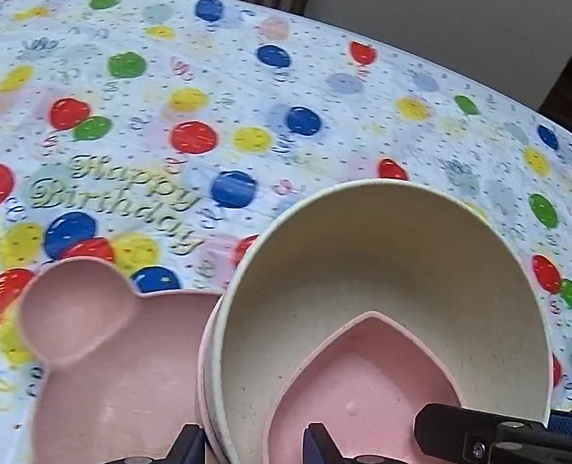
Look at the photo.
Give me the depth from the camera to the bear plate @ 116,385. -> About 27.8 centimeters from the camera.
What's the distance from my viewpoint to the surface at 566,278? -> Roughly 48.9 centimeters from the viewpoint.
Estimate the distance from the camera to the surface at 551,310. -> About 44.7 centimeters.
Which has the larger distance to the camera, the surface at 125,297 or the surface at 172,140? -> The surface at 172,140 lies farther out.
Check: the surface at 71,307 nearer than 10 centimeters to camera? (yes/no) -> No.
